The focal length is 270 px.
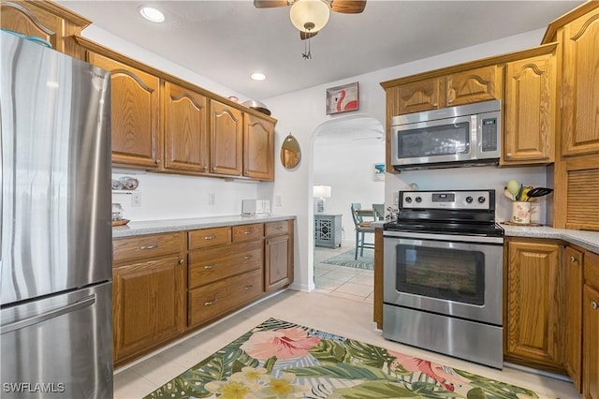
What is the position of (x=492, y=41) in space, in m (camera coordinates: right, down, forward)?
(1.72, -1.40, 2.42)

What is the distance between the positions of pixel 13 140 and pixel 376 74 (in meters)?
2.94

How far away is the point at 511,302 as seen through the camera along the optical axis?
184cm

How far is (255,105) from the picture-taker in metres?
3.26

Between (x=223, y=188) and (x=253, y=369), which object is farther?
(x=223, y=188)

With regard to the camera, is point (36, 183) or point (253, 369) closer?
point (36, 183)

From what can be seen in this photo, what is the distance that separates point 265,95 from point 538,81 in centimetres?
279

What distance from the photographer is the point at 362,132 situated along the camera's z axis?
5598 mm

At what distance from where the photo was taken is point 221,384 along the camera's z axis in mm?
1681

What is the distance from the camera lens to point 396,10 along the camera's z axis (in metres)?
2.00

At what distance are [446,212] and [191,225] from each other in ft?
6.81

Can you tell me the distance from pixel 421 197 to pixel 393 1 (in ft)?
4.87

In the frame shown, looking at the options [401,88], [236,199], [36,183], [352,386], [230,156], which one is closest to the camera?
[36,183]

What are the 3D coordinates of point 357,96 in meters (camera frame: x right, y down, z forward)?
(0.65, -1.14, 3.05)

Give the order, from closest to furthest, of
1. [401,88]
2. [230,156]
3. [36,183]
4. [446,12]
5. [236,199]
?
1. [36,183]
2. [446,12]
3. [401,88]
4. [230,156]
5. [236,199]

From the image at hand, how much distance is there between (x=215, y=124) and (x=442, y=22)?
2158 mm

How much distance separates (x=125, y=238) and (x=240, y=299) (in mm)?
1248

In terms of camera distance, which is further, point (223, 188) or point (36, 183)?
point (223, 188)

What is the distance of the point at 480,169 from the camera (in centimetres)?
244

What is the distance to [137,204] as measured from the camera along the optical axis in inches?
94.5

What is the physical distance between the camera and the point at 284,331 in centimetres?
237

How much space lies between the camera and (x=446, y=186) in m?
2.57

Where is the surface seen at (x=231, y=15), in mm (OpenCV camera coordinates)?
(-510, -1381, 2049)
